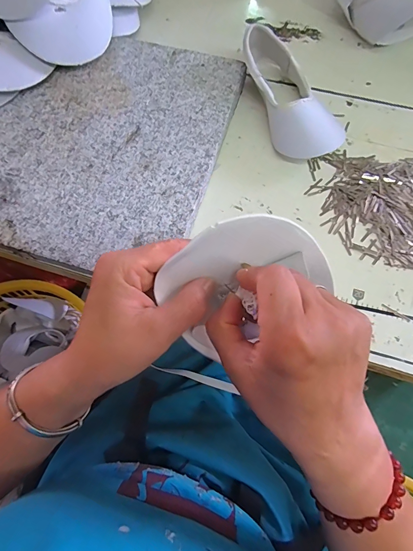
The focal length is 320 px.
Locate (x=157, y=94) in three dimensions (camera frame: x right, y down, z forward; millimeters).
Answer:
(-58, -213, 380)

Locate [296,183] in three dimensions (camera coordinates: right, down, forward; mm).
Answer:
(103, -105, 368)

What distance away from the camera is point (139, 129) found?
366 millimetres

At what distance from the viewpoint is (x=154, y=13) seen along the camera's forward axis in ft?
1.472

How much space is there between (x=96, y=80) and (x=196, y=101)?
0.127m

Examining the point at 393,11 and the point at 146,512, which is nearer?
the point at 146,512

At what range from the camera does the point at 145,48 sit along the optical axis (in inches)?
15.84

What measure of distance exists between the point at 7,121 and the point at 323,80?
385 mm

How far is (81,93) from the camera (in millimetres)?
385

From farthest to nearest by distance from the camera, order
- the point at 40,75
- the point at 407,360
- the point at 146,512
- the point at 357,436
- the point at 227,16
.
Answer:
the point at 227,16
the point at 40,75
the point at 407,360
the point at 146,512
the point at 357,436

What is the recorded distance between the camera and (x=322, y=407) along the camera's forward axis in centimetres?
17.5

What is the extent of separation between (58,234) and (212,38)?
0.361m

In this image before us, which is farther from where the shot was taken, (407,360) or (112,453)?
(112,453)

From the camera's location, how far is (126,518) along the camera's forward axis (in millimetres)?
213

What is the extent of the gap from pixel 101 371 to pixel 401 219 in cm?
33.0

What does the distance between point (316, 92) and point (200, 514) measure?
0.459 metres

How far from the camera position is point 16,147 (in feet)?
1.201

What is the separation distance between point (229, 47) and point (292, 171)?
9.16 inches

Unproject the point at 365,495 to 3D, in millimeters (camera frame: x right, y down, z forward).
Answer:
(94, 130, 192)

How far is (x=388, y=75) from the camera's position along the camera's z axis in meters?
0.408

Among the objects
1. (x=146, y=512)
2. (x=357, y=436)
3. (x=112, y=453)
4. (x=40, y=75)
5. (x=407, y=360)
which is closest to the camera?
(x=357, y=436)

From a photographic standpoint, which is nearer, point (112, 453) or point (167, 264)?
point (167, 264)

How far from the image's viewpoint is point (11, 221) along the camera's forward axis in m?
0.337
